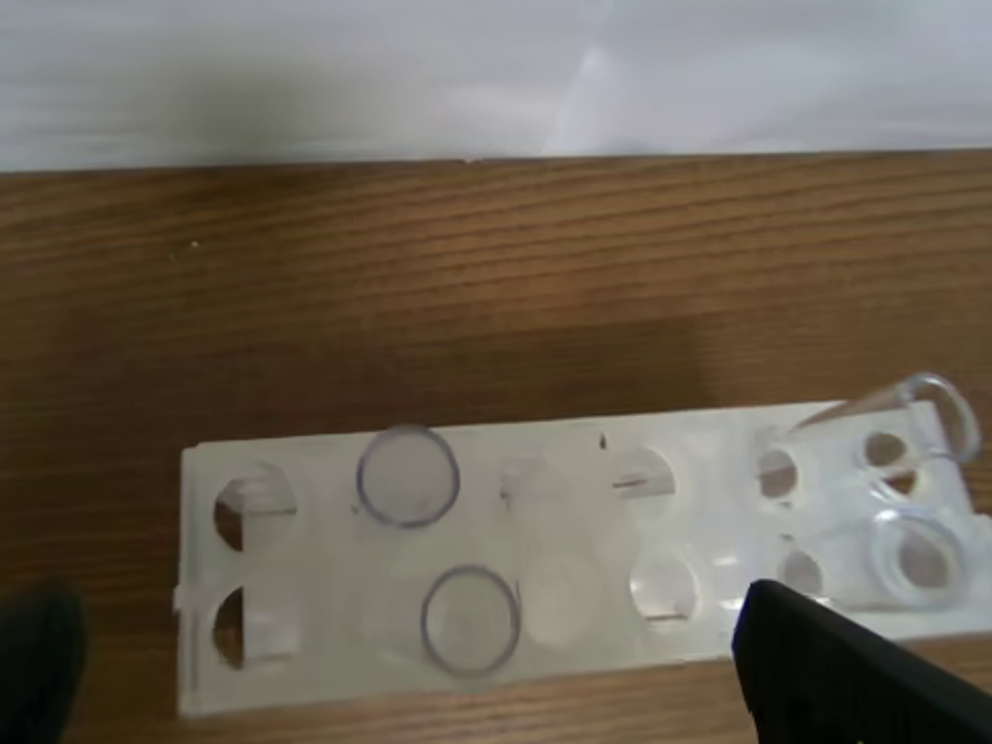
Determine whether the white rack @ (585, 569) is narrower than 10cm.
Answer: yes
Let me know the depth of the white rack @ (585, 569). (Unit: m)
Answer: 0.147m
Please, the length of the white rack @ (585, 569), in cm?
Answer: 18.4cm
